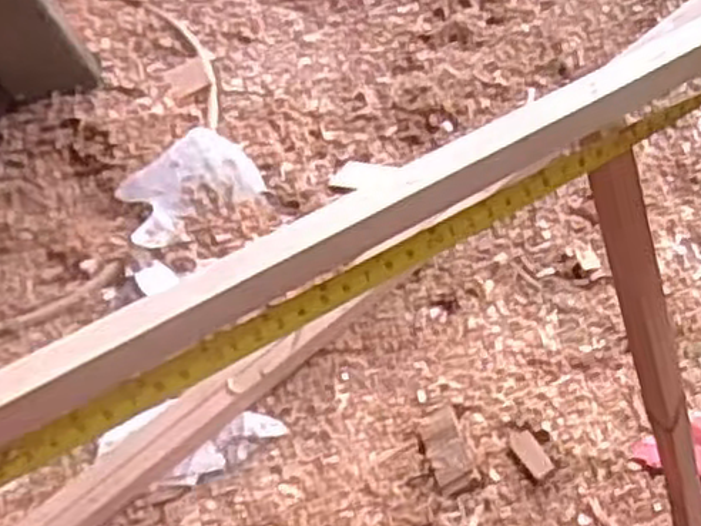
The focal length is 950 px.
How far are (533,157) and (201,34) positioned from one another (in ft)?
2.268

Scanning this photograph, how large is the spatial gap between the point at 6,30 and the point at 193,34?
0.176 meters

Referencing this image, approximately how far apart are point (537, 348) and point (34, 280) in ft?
1.425

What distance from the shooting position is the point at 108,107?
97.9 centimetres

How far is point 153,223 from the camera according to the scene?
90.8 cm

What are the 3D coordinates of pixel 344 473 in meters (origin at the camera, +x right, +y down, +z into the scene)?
(0.001, 0.160, 0.763)

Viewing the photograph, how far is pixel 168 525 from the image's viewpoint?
0.774m

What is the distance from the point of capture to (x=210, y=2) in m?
1.074

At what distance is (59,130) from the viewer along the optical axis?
3.184 feet

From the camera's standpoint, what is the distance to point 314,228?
1.354 ft

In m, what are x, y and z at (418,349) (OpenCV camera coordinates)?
(0.059, 0.072, 0.807)

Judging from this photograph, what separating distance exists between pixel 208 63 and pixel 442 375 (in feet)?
1.406

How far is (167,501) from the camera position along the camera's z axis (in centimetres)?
78.8

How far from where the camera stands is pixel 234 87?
3.288 ft

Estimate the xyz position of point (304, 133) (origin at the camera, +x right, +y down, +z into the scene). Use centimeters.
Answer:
(-3.8, -12.5, 95.4)

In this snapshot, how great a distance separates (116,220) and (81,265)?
0.051 m

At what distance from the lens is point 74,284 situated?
907mm
